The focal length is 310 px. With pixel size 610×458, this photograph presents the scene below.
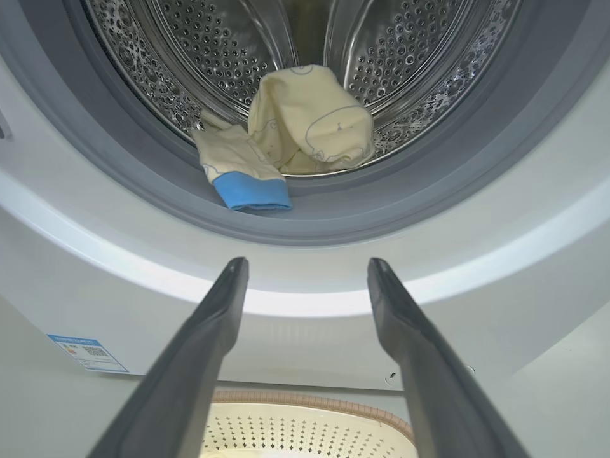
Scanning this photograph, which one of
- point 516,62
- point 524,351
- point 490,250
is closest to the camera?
point 516,62

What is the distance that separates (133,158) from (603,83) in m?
0.286

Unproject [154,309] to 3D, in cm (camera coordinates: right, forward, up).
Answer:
(-13.2, 27.9, -7.1)

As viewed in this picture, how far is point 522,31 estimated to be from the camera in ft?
0.591

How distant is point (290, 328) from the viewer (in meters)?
0.309

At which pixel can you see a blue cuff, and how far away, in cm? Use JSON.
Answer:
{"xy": [250, 191], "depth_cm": 24.1}

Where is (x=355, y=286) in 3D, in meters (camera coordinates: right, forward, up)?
(0.047, 0.289, -0.053)

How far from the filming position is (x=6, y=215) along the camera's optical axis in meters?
0.210

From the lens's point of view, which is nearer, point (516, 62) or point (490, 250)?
point (516, 62)

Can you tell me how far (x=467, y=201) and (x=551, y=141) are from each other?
63 mm

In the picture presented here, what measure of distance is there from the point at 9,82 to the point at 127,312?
0.193m

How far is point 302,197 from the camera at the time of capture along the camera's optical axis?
0.264m

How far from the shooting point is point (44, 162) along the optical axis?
19.9 cm

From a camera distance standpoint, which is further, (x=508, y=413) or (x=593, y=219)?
(x=508, y=413)

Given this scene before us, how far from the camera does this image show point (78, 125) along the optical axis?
0.597 ft

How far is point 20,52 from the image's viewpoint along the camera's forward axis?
15.4 centimetres

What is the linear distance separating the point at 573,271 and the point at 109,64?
0.398 metres

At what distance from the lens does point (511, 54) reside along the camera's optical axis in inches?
7.46
